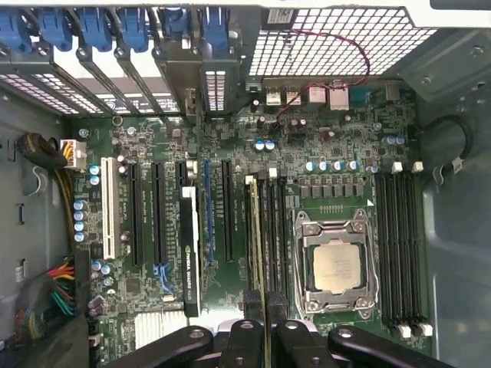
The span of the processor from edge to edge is forty-four millimetres.
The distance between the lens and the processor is two hundred seventy-four millimetres.
